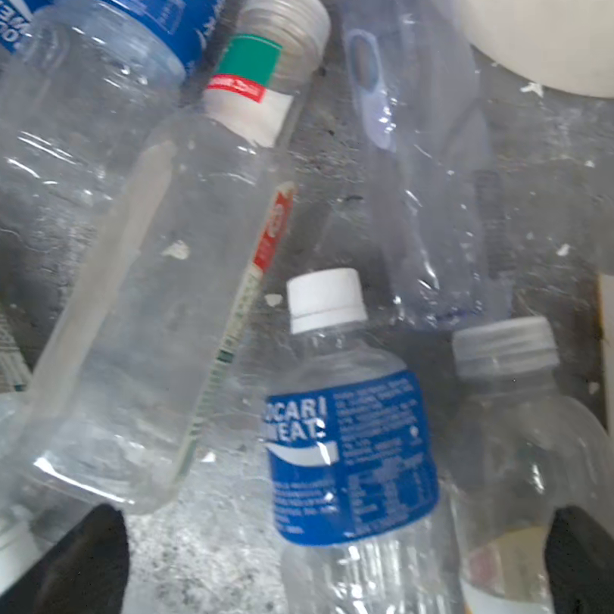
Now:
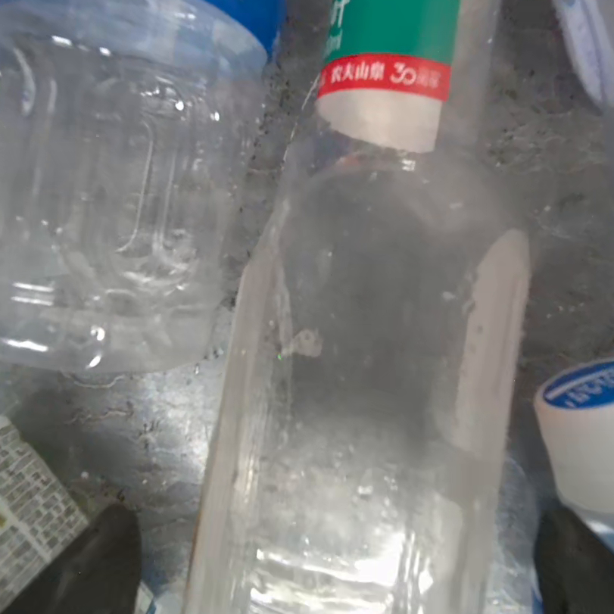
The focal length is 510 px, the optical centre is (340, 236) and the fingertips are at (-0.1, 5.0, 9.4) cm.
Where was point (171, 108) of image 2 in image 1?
[120, 73]
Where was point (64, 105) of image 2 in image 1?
[68, 57]
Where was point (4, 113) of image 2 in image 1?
[37, 56]
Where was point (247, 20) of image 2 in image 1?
[172, 46]
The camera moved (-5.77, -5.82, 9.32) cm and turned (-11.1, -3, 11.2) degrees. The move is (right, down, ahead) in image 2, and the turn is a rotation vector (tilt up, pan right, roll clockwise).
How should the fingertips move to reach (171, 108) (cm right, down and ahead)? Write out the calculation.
In image 1: (120, 73)
Lens distortion: small, but non-square pixels can throw off triangulation
Estimated depth ≈ 10.1 cm
Right of the camera = (x − centre x) × depth ÷ focal length = (171 − 340) × 10.1 ÷ 510 = -3.3 cm
Down from the camera = (y − centre y) × depth ÷ focal length = (108 − 236) × 10.1 ÷ 510 = -2.5 cm
Offset = (right, down, depth) − fingertips = (-3.3, -2.5, 10.1) − (-0.1, 5.0, 9.4) = (-3.2, -7.5, 0.7) cm
Is that point where the fingertips would close? no
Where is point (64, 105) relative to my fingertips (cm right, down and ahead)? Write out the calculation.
In image 1: (68, 57)
Lens distortion: small, but non-square pixels can throw off triangulation
Estimated depth ≈ 9.7 cm
Right of the camera ≈ -5.2 cm
Down from the camera ≈ -2.3 cm
Offset = (right, down, depth) − fingertips = (-5.2, -2.3, 9.7) − (-0.1, 5.0, 9.4) = (-5.1, -7.3, 0.3) cm
Is that point where the fingertips would close? no
